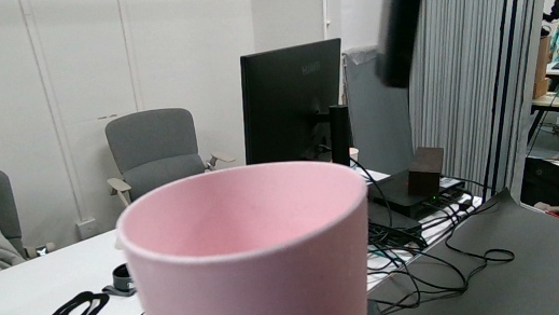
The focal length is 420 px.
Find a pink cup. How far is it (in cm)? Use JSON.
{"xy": [248, 256], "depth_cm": 8.5}
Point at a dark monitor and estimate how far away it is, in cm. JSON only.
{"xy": [291, 83], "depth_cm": 83.1}
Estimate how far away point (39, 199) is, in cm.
199.1
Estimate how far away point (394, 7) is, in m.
0.22
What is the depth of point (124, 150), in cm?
202.7
